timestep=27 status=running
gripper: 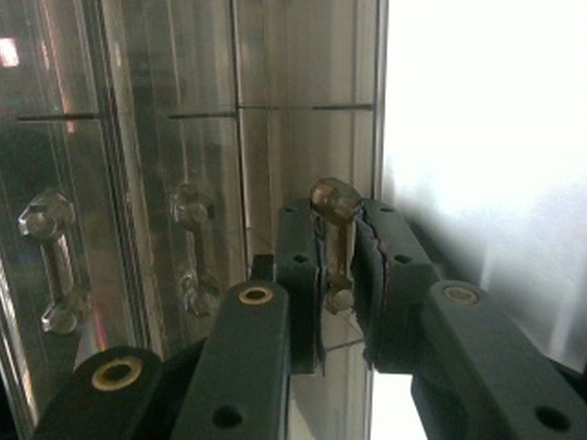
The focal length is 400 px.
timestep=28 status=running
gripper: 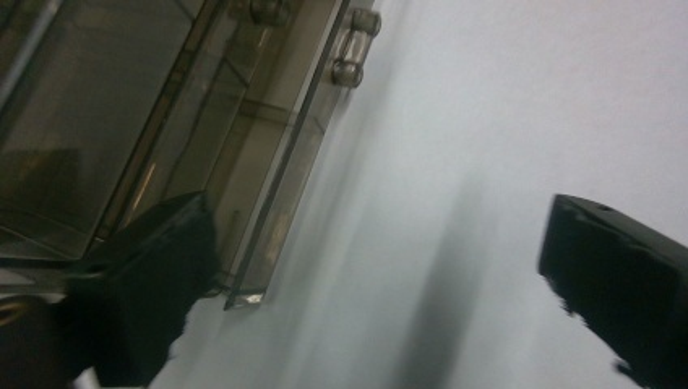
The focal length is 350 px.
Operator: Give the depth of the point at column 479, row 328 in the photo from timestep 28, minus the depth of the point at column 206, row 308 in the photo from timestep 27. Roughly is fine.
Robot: 33 mm.
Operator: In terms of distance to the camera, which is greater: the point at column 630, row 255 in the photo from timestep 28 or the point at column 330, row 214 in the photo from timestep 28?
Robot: The point at column 330, row 214 in the photo from timestep 28.
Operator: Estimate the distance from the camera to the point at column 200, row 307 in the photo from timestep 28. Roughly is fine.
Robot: Approximately 154 mm.
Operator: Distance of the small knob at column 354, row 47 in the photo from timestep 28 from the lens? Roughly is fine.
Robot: Approximately 164 mm.
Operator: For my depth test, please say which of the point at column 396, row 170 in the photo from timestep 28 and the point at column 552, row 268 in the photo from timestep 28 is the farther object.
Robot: The point at column 396, row 170 in the photo from timestep 28.
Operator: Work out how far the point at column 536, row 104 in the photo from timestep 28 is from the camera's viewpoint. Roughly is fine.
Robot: Approximately 147 mm.
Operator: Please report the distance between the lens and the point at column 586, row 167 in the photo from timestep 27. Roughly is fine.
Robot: Approximately 62 mm.
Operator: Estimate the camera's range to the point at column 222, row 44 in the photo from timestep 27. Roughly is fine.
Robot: Approximately 86 mm.
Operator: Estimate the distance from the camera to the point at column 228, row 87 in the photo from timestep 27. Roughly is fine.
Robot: Approximately 89 mm.
